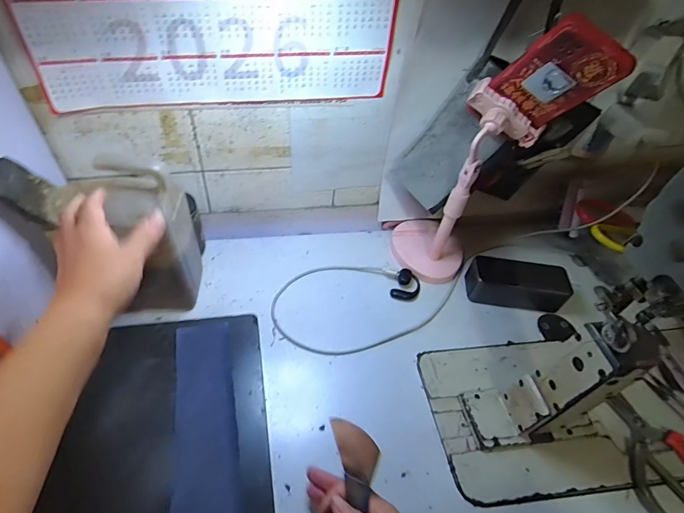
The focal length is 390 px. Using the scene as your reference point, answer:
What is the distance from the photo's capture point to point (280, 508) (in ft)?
1.329

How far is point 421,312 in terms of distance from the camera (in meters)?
0.586

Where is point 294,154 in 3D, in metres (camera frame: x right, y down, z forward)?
(-0.072, -0.150, 0.579)

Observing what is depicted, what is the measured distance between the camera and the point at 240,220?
2.105 feet

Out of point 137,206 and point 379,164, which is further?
point 379,164

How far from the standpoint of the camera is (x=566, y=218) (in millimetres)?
692

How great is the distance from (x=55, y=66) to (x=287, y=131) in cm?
28.7

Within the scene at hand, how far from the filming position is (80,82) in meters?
0.445

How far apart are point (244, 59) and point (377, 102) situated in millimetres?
185

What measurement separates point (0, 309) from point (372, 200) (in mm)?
519

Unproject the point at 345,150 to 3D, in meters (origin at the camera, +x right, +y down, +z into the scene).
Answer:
(0.003, -0.159, 0.595)

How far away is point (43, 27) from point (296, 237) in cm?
43.0

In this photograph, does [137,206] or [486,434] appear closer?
[137,206]

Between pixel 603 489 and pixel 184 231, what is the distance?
1.811 ft

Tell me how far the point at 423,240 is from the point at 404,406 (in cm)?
27.0

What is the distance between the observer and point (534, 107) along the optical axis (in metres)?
0.456

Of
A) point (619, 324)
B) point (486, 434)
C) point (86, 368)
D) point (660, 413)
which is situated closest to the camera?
point (86, 368)

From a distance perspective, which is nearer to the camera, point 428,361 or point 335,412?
point 335,412

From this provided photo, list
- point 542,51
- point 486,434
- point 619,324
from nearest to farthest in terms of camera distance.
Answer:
point 619,324
point 542,51
point 486,434

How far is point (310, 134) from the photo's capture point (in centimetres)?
56.2

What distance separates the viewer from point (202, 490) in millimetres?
378

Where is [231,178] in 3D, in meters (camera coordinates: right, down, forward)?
(-0.170, -0.119, 0.589)

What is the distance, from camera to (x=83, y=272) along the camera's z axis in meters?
0.272
